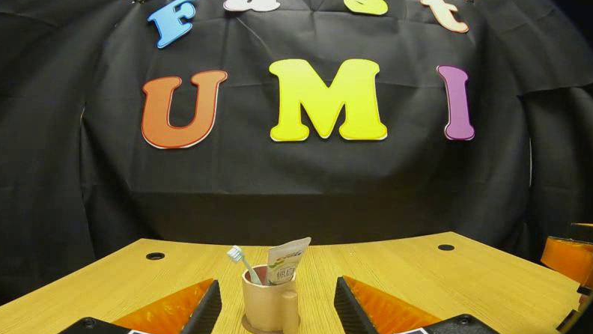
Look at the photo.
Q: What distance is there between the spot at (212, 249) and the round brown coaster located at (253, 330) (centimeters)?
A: 39.4 cm
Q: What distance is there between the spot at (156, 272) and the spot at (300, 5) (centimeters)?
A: 105.7 cm
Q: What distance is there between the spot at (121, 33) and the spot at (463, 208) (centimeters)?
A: 146.9 cm
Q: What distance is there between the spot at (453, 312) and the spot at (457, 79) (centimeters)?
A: 83.2 cm
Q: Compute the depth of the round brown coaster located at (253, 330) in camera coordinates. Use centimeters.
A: 25.6 cm
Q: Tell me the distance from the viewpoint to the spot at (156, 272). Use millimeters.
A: 407 mm
